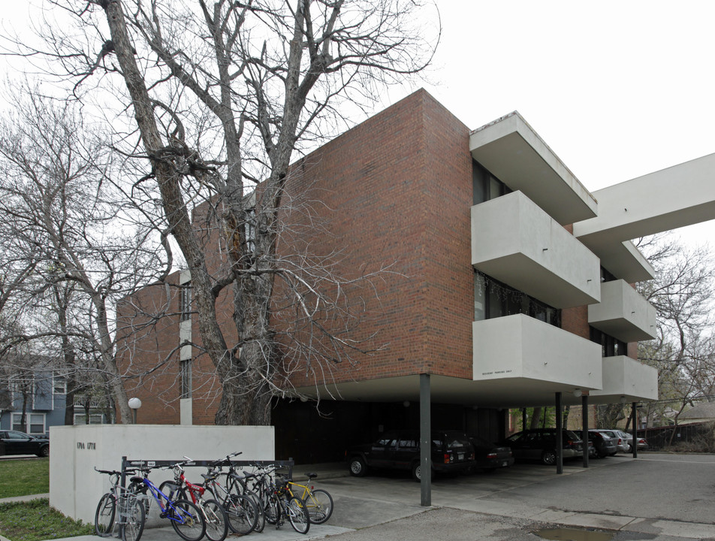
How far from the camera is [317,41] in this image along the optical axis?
15.8m

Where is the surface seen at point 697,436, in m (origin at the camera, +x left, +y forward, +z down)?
(-18.76, 32.91, 9.14)

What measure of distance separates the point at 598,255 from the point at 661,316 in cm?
1641

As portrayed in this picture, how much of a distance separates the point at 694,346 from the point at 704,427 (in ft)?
22.1

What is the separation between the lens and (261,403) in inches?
579

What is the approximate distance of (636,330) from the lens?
25641 mm

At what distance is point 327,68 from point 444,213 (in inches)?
211

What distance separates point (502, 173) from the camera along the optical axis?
55.2ft

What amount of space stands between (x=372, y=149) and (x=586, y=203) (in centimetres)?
793

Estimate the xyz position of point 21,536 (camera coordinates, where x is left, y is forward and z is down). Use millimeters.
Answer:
(5409, 9594, 4273)

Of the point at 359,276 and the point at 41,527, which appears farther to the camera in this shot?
the point at 359,276

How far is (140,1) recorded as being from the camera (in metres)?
13.9

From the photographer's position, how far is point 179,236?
13914mm

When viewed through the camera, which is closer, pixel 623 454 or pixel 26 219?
pixel 26 219

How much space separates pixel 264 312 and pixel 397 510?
17.9ft

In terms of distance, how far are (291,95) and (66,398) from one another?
20.1 meters

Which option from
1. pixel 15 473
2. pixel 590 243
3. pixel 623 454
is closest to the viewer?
pixel 15 473

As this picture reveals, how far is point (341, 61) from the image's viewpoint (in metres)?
16.3

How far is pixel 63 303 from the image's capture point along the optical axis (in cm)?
1742

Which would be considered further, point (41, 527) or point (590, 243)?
point (590, 243)

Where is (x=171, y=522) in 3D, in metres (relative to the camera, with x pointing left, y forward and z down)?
(2.87, 9.21, 3.89)

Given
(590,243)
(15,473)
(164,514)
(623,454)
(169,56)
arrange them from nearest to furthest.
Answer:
(164,514), (169,56), (15,473), (590,243), (623,454)

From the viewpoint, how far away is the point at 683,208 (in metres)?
18.4
